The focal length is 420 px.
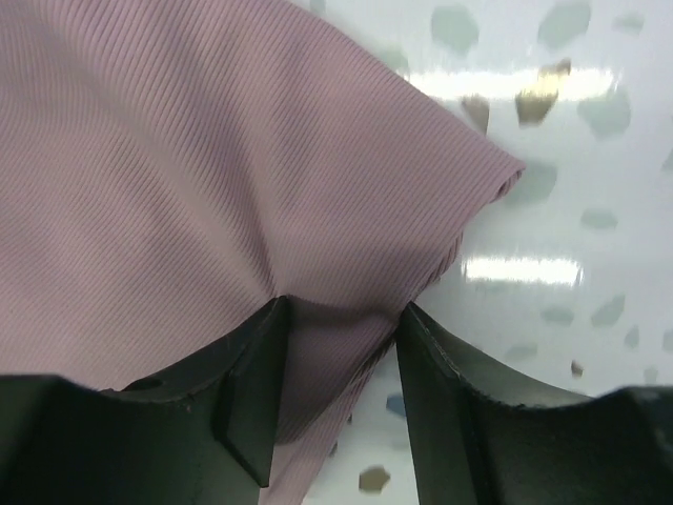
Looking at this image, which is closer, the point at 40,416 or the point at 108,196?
the point at 40,416

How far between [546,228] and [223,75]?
119 mm

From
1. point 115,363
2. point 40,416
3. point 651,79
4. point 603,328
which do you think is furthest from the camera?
point 115,363

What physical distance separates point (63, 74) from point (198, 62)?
51 millimetres

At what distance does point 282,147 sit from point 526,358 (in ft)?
0.39

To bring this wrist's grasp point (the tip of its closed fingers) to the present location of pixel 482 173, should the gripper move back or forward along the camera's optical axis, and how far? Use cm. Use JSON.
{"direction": "back", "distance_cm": 2.3}

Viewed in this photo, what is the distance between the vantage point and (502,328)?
15.2 cm

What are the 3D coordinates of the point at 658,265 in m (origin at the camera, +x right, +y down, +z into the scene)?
(0.107, 0.002, 0.139)

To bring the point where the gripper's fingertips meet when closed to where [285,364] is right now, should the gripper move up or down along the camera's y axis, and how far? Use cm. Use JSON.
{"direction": "down", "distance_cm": 2.1}

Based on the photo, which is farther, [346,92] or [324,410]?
[324,410]

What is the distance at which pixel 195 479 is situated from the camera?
0.06m

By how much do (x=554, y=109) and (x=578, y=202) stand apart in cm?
3.1

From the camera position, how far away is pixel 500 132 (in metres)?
0.13

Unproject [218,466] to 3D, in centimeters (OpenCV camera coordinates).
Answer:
(-2.2, 3.5, 7.0)

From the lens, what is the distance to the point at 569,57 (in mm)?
125

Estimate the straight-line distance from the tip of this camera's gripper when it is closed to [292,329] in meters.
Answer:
0.02

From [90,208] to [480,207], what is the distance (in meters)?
0.14

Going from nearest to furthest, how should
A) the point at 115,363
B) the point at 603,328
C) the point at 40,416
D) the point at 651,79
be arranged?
the point at 40,416
the point at 651,79
the point at 603,328
the point at 115,363

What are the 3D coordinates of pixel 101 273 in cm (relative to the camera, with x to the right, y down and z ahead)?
(-9.4, 0.5, 15.9)

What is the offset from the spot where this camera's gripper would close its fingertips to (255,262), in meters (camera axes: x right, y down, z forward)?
(-0.032, -0.017, 0.003)

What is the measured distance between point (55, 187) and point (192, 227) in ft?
0.19

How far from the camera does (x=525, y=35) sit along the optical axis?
0.12 meters

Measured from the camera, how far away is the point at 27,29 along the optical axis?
13.8 cm

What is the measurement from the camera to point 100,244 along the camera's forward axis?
0.16m

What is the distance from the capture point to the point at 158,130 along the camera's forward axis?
0.14 m

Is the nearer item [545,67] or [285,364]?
[545,67]

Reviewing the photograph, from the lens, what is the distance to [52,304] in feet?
0.54
